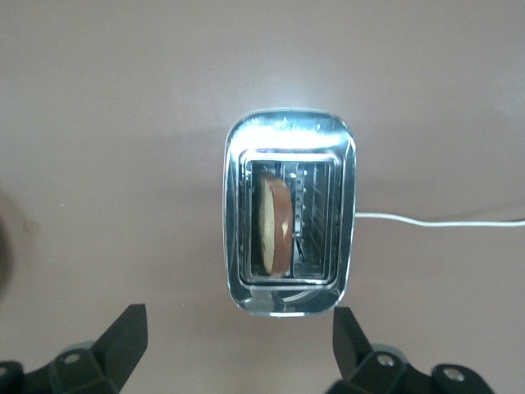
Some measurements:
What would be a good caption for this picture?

A slice of bread sits in a shiny toaster as a robot gripper hovers nearby.

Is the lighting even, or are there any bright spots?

The light is fairly soft overall, but there is a bright glare on the shiny metal and a glow on the surface near it.

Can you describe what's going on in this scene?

A shiny metal toaster is seen from above on a plain, pale surface, with a piece of bread in it and a white cord running off to the right. Two dark gripper fingers reach in from the bottom corners of the view.

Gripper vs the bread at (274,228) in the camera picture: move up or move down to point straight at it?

Up

